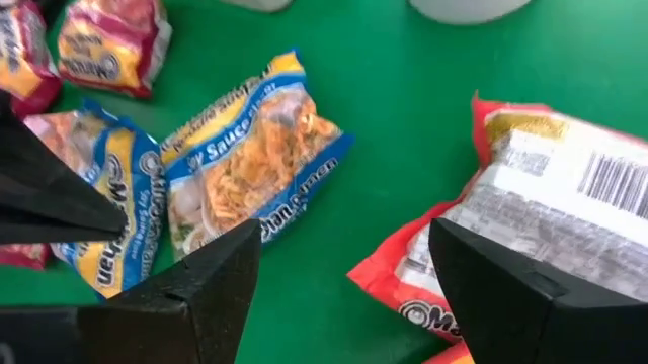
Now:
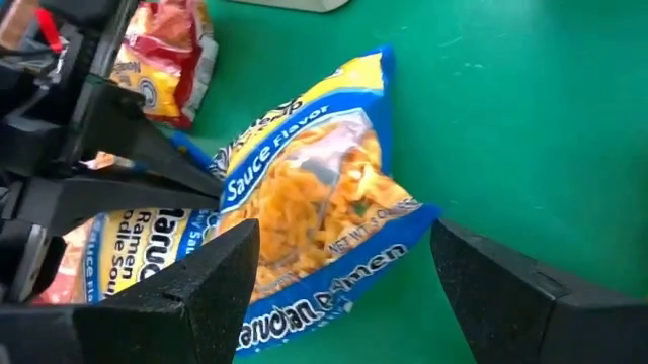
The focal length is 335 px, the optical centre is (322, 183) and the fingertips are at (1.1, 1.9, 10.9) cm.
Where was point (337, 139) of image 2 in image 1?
[289, 101]
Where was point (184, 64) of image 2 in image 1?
[144, 42]
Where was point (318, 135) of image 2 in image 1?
[276, 101]
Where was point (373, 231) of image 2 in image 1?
[319, 151]
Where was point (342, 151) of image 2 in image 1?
[294, 107]
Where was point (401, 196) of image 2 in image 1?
[332, 128]
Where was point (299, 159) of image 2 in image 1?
[268, 116]
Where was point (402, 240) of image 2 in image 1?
[334, 155]
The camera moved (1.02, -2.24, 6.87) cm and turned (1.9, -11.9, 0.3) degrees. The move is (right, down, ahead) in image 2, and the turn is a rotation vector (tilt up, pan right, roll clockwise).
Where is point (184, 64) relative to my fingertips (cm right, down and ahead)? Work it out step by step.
Same point in image 1: (144, 42)
Lens distortion: small
Without the rotation = (144, 42) rotated by (-1.9, 11.9, -0.3) degrees = (226, 66)
Shift in x = 226 - 184 = 42 px
Pixels from centre = 226 - 322 = -96 px
Depth = (focal length * move right - pixels from centre * move ahead) / shift = (335 * 1.02 - (-96) * 6.87) / 42 = (341.7 - (-659.52)) / 42 = 1001.22 / 42 = 23.8 cm
Right of the camera = (x - centre x) * depth / focal length = (184 - 322) * 23.8 / 335 = -9.8 cm
Down from the camera = (y - centre y) * depth / focal length = (64 - 183) * 23.8 / 335 = -8.5 cm
Offset = (right, down, depth) - fingertips = (-9.8, -8.5, 23.8) - (1.1, 1.9, 10.9) = (-10.9, -10.4, 12.9) cm
Between the fingers? no
